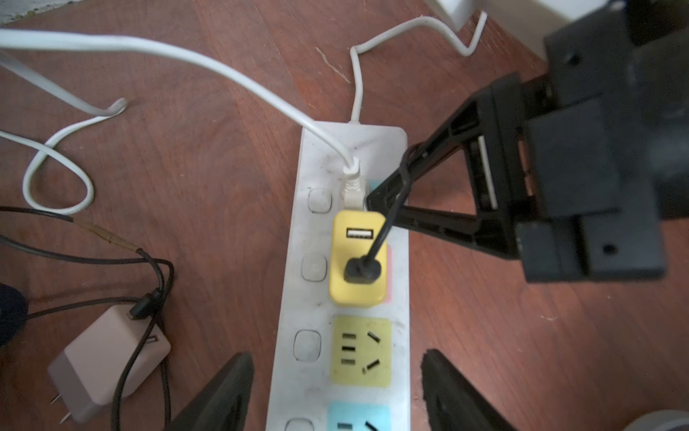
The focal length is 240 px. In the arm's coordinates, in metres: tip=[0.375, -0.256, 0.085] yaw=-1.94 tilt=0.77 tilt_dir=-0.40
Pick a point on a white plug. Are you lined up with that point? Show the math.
White plug: at (352, 182)
Where the gripper would land, going straight down: (339, 335)
Error right in the image ≈ 0.007 m
Error up in the image ≈ 0.081 m
Image right, in the arm's axes = (cos(yaw), sin(yaw)) = (cos(-1.94), sin(-1.94)) = (-0.361, -0.933)
Image up, in the arm's axes = (-sin(yaw), cos(yaw)) = (0.933, -0.361)
Move = error right · image right + error up · image up = 0.007 · (-0.361, -0.933) + 0.081 · (0.933, -0.361) = (0.073, -0.036) m
Target = tip + move = (0.375, -0.256) + (0.073, -0.036) = (0.448, -0.292) m
Distance to move = √(0.073² + (-0.036)²) = 0.081 m
Lined up (within 0.02 m)? 0.081 ≥ 0.02, so no
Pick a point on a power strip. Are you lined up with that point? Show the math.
Power strip: at (309, 306)
Where the gripper would land, going straight down: (339, 335)
Error right in the image ≈ -0.017 m
Error up in the image ≈ 0.015 m
Image right, in the arm's axes = (cos(yaw), sin(yaw)) = (cos(-1.94), sin(-1.94)) = (-0.361, -0.933)
Image up, in the arm's axes = (-sin(yaw), cos(yaw)) = (0.933, -0.361)
Move = error right · image right + error up · image up = -0.017 · (-0.361, -0.933) + 0.015 · (0.933, -0.361) = (0.020, 0.010) m
Target = tip + move = (0.375, -0.256) + (0.020, 0.010) = (0.395, -0.246) m
Distance to move = √(0.020² + 0.010²) = 0.022 m
Lined up (within 0.02 m)? 0.022 ≥ 0.02, so no
